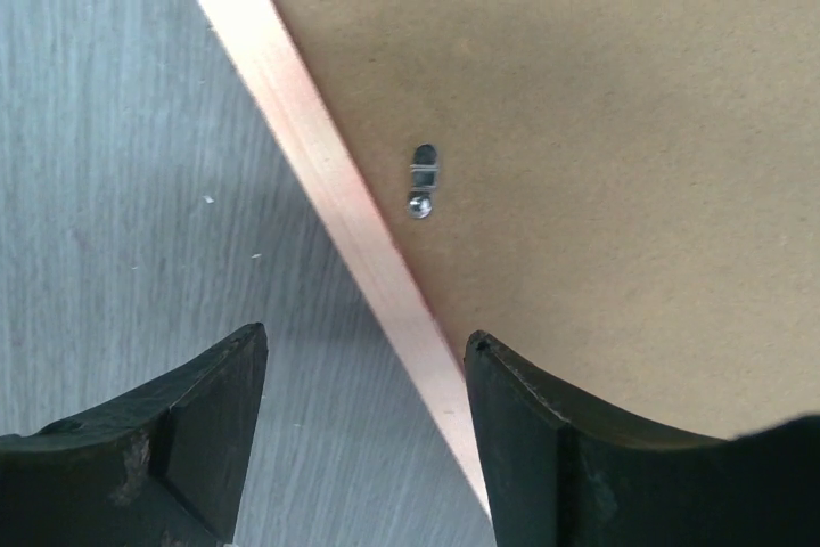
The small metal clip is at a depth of 15.0 cm.
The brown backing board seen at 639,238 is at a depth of 17.2 cm.
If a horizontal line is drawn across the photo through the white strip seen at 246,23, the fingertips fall below it.
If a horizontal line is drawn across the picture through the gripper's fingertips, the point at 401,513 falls below it.
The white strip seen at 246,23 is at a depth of 12.0 cm.
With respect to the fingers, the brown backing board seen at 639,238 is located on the right.
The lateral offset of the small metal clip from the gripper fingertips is 1.9 cm right.
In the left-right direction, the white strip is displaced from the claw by 2.8 cm left.
